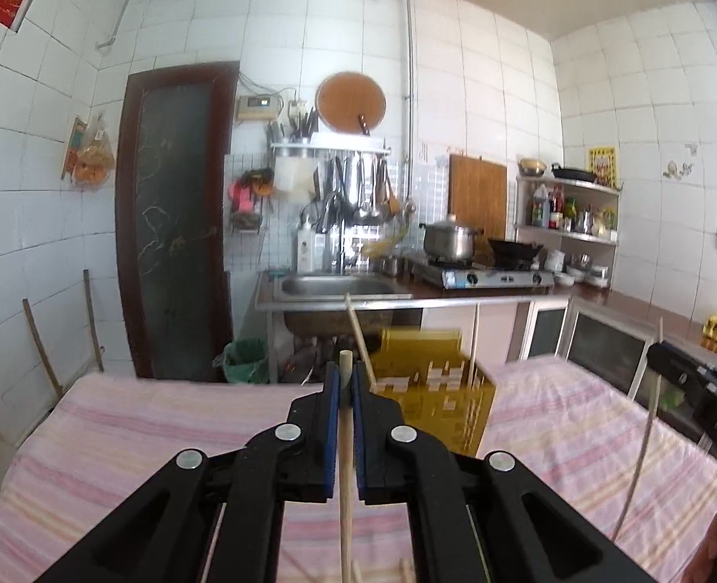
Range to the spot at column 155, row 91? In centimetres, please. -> Depth: 117 centimeters.
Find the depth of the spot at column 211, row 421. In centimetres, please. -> Estimated at 40 centimeters.
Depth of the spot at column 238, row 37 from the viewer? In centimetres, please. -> 120 centimeters, roughly.
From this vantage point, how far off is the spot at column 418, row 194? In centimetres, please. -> The camera is 165 centimeters from the spot at column 418, row 194.
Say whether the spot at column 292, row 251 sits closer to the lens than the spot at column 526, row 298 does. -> No
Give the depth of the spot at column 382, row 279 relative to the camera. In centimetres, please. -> The depth is 148 centimeters.
